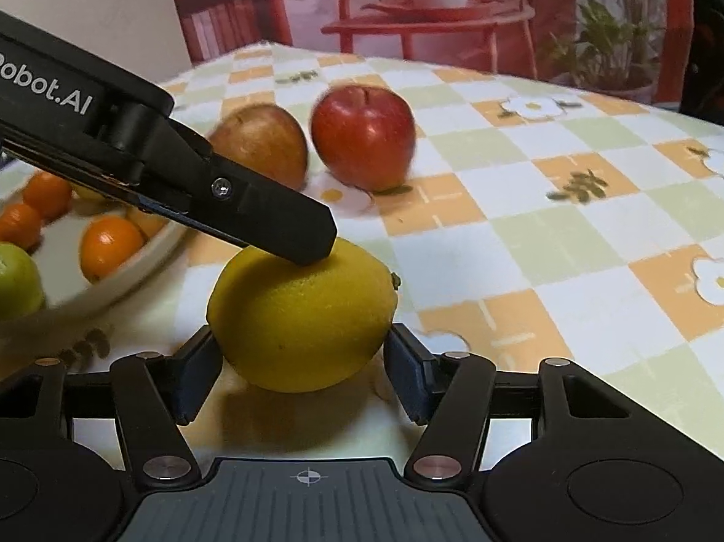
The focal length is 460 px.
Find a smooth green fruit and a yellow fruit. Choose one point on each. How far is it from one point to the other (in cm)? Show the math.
Smooth green fruit: pixel (1, 279), depth ≈ 20.0 cm
Yellow fruit: pixel (291, 327), depth ≈ 12.1 cm
Difference across the image ≈ 15.3 cm
Depth difference = 20.0 − 12.1 = 7.9 cm
Distance = √(difference across the image² + depth difference²) = √(15.3² + 7.9²) = 17.2 cm
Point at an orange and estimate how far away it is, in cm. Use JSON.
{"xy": [110, 238], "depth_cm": 22.2}
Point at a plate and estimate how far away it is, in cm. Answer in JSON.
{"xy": [72, 299], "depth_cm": 19.6}
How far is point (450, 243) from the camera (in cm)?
22.6
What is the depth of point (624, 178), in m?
0.240
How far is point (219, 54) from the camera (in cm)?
86.8
